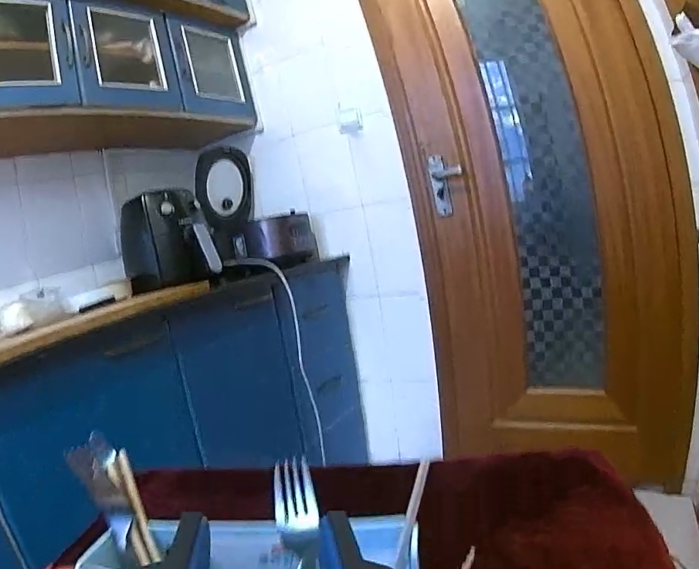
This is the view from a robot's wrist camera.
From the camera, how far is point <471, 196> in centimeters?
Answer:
137
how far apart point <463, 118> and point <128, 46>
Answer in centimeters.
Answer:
98
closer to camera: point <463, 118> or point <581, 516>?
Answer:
point <581, 516>
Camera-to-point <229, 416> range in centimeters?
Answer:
106
